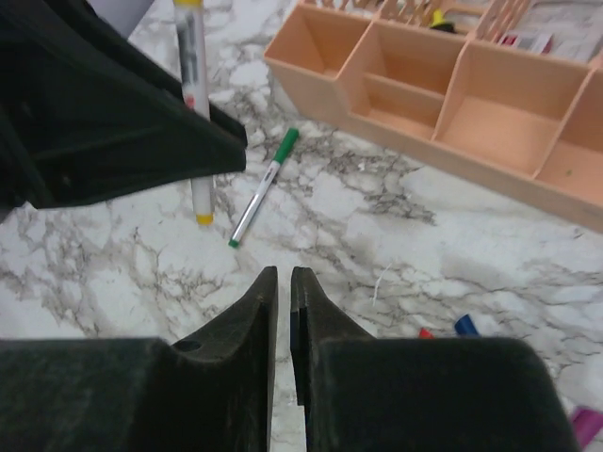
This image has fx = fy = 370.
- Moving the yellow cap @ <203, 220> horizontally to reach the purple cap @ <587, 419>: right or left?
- Right.
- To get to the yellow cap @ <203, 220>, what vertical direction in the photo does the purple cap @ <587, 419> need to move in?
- Up.
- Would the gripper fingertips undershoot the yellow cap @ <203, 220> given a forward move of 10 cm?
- No.
